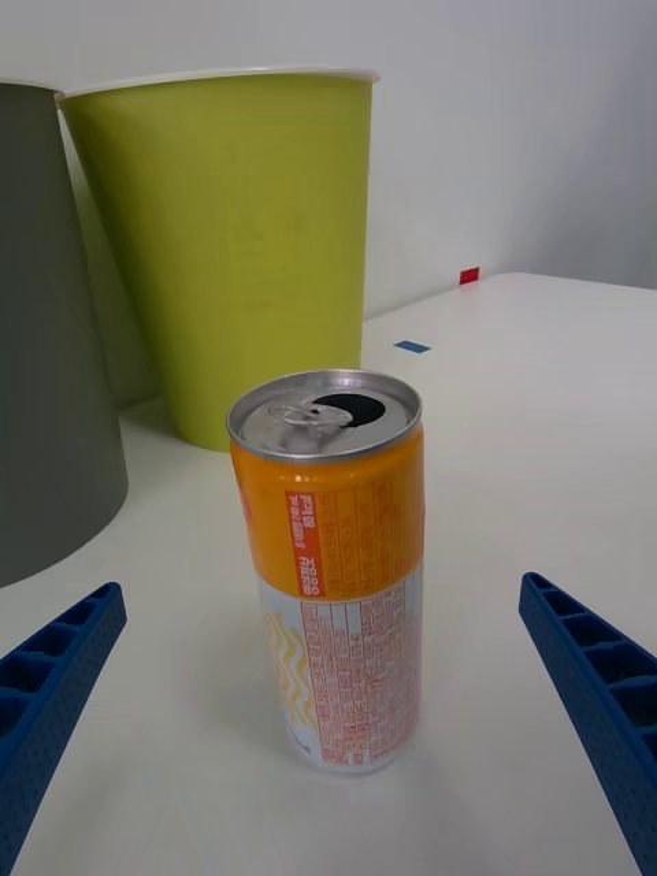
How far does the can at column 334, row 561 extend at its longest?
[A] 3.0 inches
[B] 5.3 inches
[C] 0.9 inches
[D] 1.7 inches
[B]
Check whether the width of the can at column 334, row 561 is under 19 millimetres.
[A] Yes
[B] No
[B]
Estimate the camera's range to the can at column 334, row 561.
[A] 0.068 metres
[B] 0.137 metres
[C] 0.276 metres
[B]
